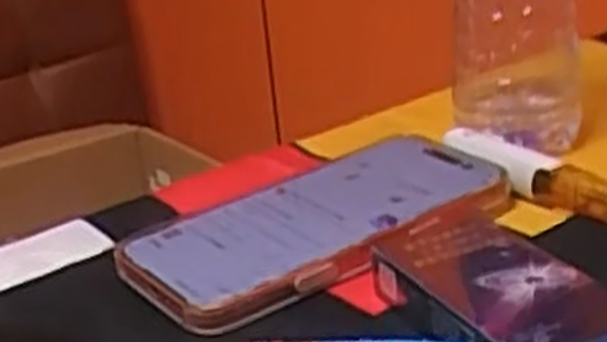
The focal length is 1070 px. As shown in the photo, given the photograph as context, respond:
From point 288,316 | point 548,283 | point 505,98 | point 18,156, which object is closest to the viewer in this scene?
point 548,283

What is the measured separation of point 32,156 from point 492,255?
0.844m

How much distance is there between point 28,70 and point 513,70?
89.4 cm

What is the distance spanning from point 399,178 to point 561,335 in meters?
0.160

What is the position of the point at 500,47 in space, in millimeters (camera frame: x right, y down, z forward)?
(98, -62, 538)

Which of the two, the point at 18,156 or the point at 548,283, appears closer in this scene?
the point at 548,283

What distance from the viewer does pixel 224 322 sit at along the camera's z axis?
0.404 metres

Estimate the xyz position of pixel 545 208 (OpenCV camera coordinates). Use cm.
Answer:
(10.9, 1.7, 48.1)

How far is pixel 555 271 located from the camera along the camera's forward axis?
377mm

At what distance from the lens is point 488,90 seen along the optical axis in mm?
556

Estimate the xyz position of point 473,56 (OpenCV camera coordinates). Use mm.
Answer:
(85, -58, 539)

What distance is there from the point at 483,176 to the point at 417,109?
13.7 cm

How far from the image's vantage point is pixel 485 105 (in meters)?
0.547

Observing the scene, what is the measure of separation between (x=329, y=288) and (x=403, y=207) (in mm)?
57

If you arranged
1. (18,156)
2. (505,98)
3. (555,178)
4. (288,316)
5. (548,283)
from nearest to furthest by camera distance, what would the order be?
(548,283) < (288,316) < (555,178) < (505,98) < (18,156)

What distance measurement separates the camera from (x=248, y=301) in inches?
15.95

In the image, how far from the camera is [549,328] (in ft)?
1.139

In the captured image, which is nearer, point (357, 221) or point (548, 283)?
point (548, 283)

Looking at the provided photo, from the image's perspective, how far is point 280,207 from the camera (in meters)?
0.476

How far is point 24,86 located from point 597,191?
3.125 feet

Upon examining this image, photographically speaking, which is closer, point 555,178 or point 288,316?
point 288,316

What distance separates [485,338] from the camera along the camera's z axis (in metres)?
0.352

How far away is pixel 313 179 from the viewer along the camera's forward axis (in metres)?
0.499
